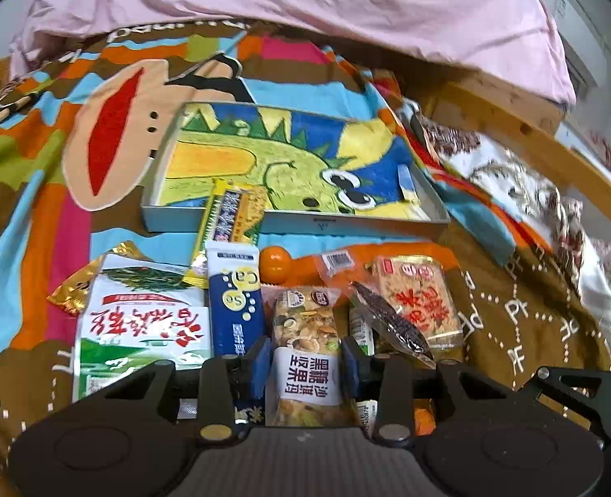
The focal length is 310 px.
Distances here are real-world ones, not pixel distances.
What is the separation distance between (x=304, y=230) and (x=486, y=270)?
0.225 m

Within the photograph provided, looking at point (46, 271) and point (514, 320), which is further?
point (514, 320)

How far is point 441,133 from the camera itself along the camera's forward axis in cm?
56.3

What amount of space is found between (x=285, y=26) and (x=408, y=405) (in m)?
0.727

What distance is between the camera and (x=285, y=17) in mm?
530

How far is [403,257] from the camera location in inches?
11.85

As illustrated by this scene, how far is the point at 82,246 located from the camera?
22.5cm

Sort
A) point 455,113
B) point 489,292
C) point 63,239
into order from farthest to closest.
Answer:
1. point 455,113
2. point 489,292
3. point 63,239

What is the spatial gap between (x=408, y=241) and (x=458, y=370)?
0.283m

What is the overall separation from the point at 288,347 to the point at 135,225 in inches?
8.68

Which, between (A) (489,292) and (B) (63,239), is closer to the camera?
(B) (63,239)

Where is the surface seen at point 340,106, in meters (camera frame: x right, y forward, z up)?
(0.065, 0.521, 0.266)

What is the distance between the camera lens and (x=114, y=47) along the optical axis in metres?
0.405

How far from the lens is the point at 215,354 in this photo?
177 millimetres

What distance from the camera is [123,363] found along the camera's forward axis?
0.152 metres

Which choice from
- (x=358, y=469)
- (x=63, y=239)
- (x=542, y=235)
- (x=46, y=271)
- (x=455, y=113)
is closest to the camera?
(x=358, y=469)

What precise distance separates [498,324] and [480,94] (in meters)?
0.602

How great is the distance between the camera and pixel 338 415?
109 millimetres

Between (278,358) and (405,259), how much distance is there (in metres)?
0.203

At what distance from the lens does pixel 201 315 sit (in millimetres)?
195

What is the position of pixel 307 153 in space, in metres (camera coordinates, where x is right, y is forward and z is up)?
(0.002, 0.440, 0.142)

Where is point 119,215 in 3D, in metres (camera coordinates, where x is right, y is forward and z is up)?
(-0.189, 0.266, 0.036)
